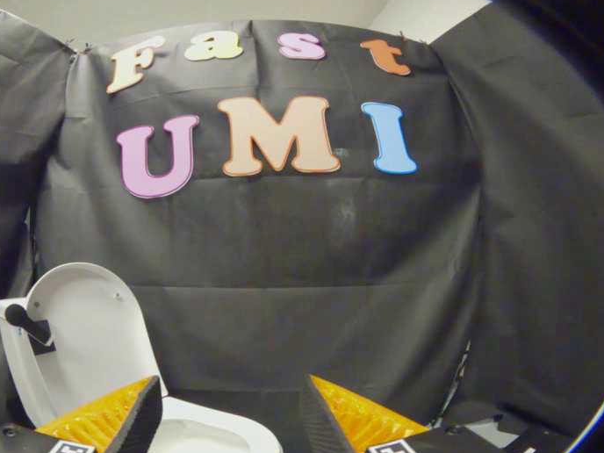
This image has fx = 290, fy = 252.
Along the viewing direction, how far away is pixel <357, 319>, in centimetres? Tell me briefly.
Pixel <357, 319> has a depth from the camera of 84.7 centimetres.
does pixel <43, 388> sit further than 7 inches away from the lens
yes
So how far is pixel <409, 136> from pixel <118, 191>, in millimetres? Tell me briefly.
The Euclidean distance from pixel <409, 136> to pixel <118, 191> measures 1004 millimetres.
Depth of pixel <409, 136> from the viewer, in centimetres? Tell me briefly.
Looking through the camera, pixel <409, 136> is about 93.0 centimetres away.
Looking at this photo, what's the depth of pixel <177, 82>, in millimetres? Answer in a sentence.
Relative to the camera, pixel <177, 82> sits at a depth of 835 millimetres.
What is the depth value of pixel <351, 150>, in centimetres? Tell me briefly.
From the lens, pixel <351, 150> is about 89.4 centimetres away.
